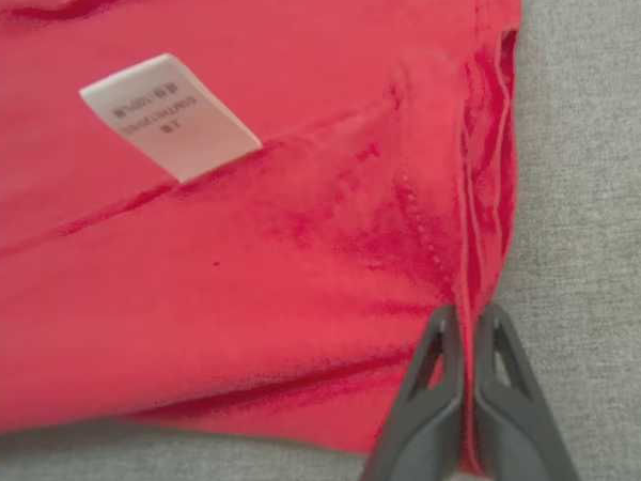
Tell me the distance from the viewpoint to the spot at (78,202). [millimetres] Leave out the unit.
206
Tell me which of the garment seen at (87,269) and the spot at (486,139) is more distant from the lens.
garment seen at (87,269)
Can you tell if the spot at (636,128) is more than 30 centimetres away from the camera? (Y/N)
N
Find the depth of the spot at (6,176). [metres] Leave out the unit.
0.229
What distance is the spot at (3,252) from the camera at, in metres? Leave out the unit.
0.204
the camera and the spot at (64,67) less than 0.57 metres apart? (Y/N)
Y
